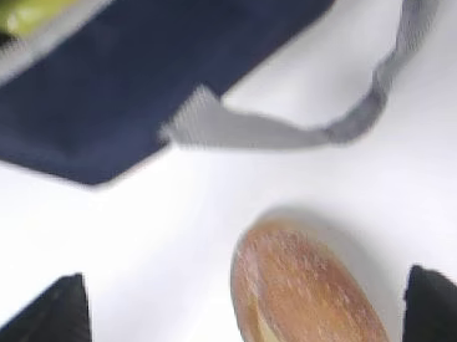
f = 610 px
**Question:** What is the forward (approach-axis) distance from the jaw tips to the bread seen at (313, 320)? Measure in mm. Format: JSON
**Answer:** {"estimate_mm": 137}

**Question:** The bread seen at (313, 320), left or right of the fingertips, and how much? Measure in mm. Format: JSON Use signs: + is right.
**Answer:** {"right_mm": 35}

